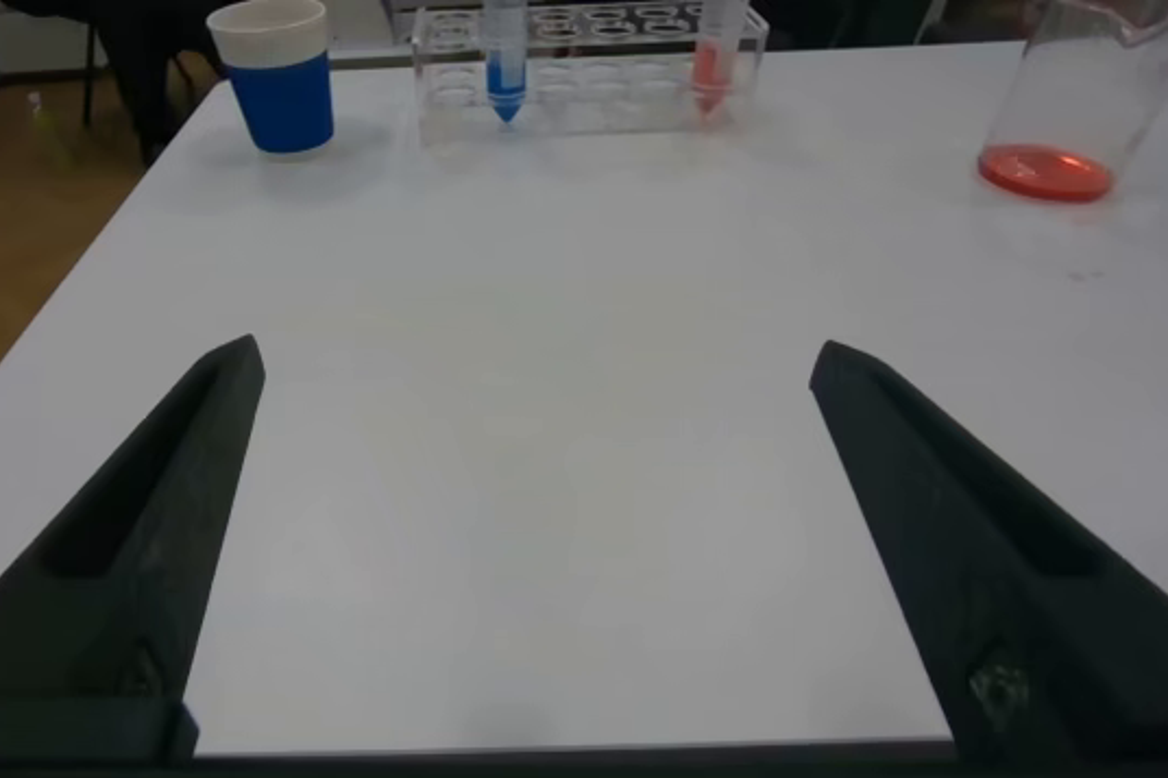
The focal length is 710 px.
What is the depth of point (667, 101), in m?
0.513
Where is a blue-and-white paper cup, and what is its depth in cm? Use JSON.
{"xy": [269, 33], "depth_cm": 43.3}
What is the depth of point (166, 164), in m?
0.507
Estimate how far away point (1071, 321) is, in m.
0.339
